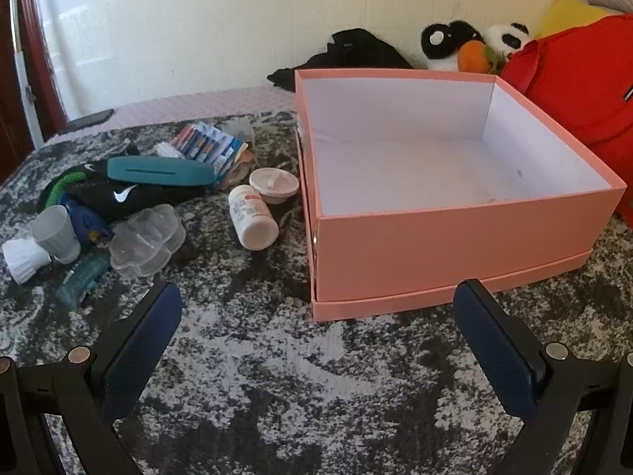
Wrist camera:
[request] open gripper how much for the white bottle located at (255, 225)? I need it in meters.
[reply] roughly 0.041 meters
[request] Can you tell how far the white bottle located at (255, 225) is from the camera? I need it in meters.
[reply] roughly 0.343 meters
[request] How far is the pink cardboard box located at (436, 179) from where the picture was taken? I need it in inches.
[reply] roughly 17.8 inches
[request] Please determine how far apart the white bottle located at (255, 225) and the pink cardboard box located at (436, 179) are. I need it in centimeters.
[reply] roughly 26.7 centimeters
